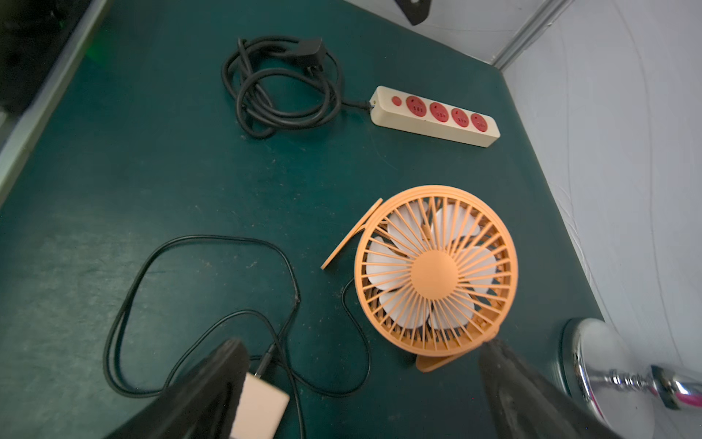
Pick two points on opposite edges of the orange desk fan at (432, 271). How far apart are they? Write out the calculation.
Actual span ≈ 12.2 cm
Edges: (377, 330), (491, 209)
Span in the image = √((491 - 377)² + (330 - 209)²) = 166 px
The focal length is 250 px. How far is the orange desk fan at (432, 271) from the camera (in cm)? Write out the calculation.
Distance from the camera = focal length · actual span / span in the image = 250 · 12.2 / 166 = 18.4 cm
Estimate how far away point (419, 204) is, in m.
0.189
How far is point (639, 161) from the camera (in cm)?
41.7
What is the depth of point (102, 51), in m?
0.260
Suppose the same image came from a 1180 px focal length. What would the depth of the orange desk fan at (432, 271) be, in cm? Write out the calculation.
Distance from the camera = focal length · actual span / span in the image = 1180 · 12.2 / 166 = 86.7 cm
